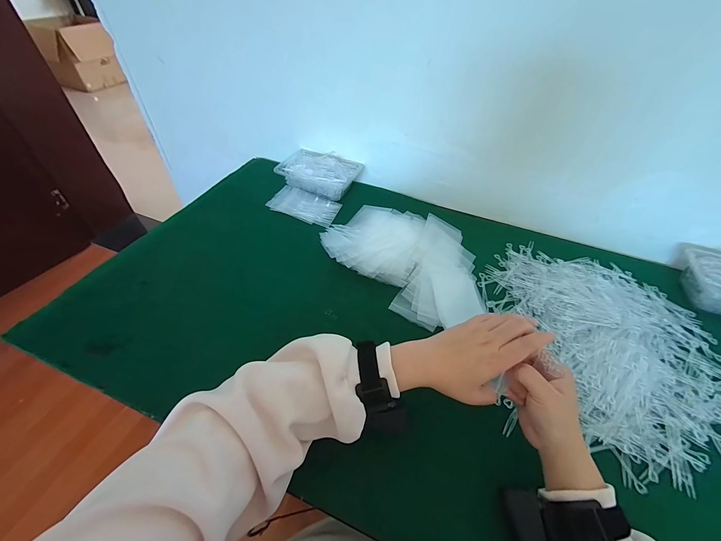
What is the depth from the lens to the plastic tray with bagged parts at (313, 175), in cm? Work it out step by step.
Opposite edges: (281, 161), (351, 184)
Physical size across the line of sight ≈ 17.5 cm
Apparent size = sqrt((351 - 281)^2 + (184 - 161)^2) = 74 px
Focal length ≈ 300 px
Depth = focal length * physical size / apparent size = 300 * 17.5 / 74 = 70.9 cm
